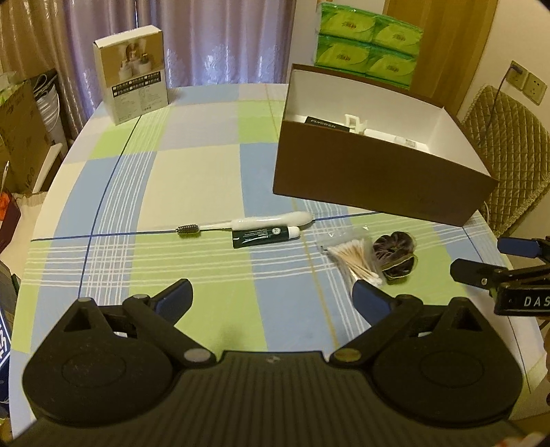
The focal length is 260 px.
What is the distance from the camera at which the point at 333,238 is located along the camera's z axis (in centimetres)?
31.2

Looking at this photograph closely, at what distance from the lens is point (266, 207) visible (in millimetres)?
350

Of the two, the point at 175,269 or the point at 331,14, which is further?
the point at 331,14

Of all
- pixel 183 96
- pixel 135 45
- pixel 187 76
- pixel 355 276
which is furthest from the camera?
pixel 187 76

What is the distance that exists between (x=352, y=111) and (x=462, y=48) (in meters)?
0.62

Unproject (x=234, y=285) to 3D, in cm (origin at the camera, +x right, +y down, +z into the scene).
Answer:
(-4.4, 7.3, 27.7)

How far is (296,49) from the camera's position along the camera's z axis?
1180mm

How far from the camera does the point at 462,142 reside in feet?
1.22

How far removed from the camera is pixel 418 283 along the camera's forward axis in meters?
0.29

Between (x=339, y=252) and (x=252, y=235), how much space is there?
0.347 ft

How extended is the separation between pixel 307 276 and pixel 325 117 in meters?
0.36

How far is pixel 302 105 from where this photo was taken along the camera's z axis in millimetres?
495

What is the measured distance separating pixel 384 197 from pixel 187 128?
0.37 metres

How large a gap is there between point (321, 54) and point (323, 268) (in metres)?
0.50

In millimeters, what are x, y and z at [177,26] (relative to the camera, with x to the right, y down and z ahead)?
(-515, -1034, 1013)

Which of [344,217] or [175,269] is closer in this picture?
[175,269]

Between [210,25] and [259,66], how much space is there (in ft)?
1.25

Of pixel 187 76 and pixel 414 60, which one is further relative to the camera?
pixel 187 76

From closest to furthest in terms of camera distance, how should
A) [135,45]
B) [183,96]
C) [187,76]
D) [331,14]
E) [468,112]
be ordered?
[135,45] → [331,14] → [183,96] → [468,112] → [187,76]

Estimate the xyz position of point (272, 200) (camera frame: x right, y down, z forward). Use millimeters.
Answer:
(-2, -27, 359)

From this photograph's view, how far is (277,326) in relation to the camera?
0.25m

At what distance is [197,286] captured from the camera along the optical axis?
0.27 m

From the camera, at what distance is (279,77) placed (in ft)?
4.43
